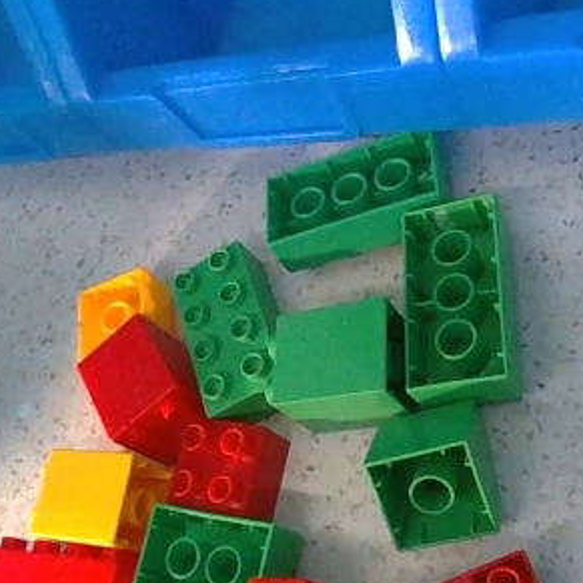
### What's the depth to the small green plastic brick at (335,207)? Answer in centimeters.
around 27.9 cm

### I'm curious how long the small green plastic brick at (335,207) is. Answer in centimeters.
around 6.7 cm

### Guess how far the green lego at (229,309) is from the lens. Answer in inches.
around 11.2 in

